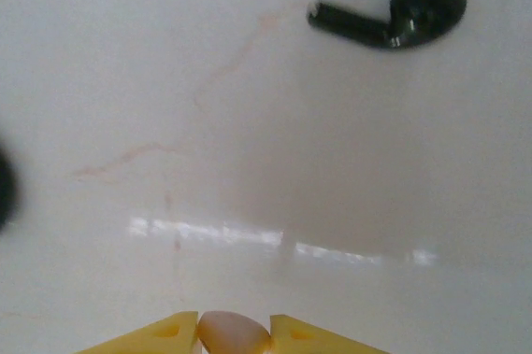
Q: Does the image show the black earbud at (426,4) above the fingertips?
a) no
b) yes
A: b
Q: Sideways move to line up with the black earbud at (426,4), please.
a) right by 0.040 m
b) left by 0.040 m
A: a
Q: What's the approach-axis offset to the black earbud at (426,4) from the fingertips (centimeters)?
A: 2.0 cm
